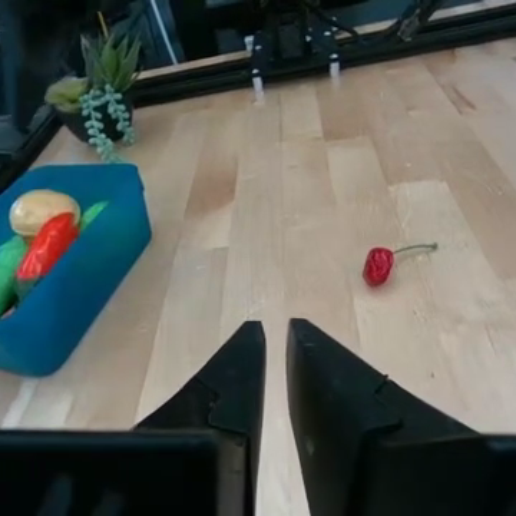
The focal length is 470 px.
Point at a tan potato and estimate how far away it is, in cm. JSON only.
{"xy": [39, 205], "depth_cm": 37.1}
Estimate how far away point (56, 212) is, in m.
0.369
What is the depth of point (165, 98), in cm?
69.8
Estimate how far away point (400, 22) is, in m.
0.610
